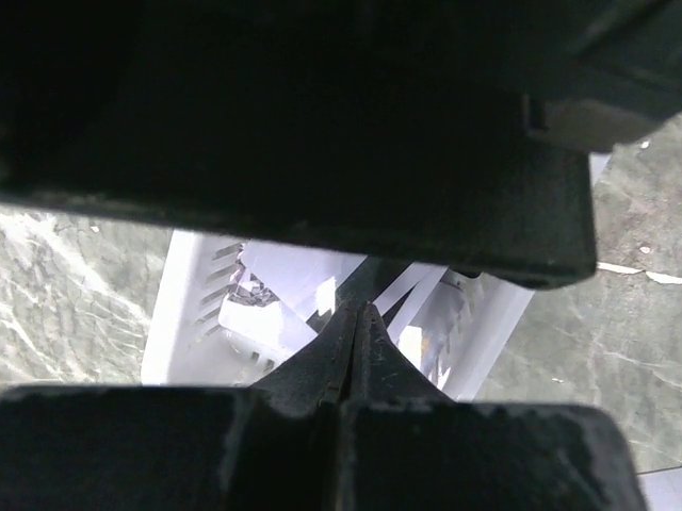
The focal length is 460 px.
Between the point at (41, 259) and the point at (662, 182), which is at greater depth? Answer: the point at (41, 259)
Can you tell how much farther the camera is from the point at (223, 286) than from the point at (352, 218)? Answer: 145 mm
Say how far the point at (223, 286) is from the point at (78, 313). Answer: 88 mm
